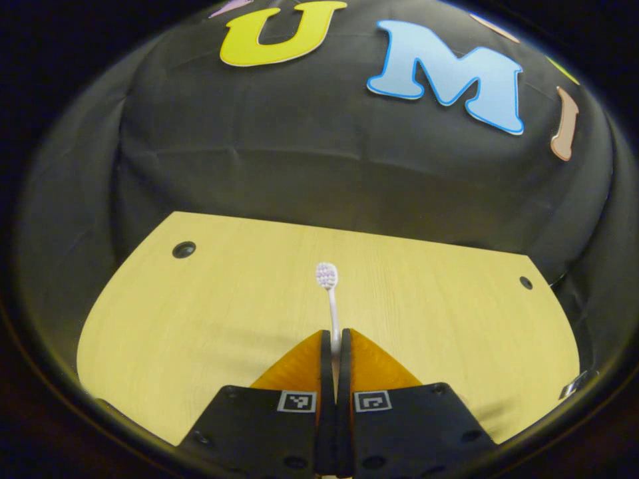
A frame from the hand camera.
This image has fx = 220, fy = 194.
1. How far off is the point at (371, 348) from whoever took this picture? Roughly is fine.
~4 inches
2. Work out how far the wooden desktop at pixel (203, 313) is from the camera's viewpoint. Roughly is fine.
~11 inches
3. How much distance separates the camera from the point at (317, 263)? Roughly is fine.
~17 inches
